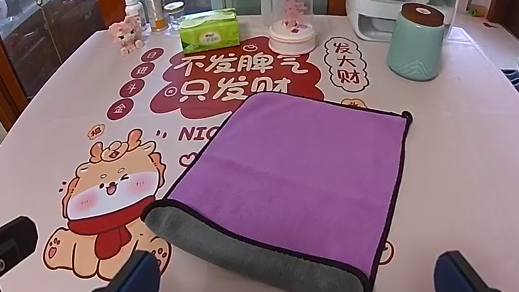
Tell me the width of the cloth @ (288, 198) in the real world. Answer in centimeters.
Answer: 29.5 cm.
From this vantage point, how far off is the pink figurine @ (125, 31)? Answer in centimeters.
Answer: 69.0 cm.
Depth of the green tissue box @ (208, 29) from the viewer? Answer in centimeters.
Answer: 67.2 cm.
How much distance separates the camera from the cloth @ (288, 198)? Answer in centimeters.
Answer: 43.4 cm.
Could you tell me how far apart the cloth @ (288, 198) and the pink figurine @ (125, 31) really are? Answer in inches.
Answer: 24.0 in.
